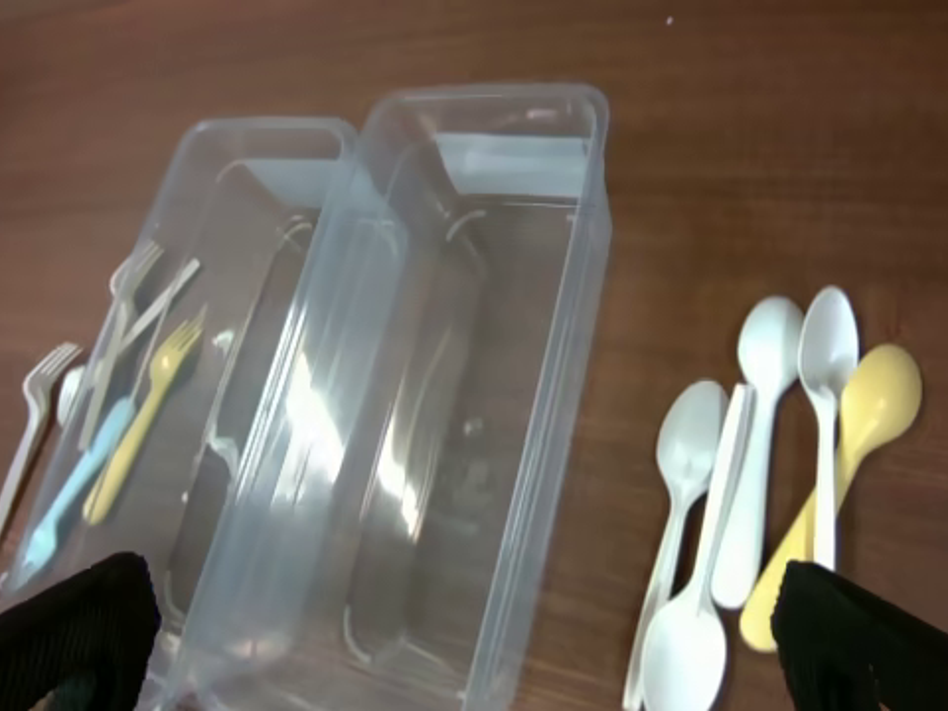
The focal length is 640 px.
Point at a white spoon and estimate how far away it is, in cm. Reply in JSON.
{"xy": [775, 318], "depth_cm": 32.5}
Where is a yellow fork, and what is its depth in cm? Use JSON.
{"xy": [168, 356], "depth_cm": 45.9}
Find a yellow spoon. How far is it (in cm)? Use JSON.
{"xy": [879, 403], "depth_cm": 29.5}
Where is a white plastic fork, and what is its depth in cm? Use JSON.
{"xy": [42, 378], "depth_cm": 50.5}
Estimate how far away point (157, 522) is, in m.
0.431
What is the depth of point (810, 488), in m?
0.305
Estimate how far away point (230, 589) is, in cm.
31.0
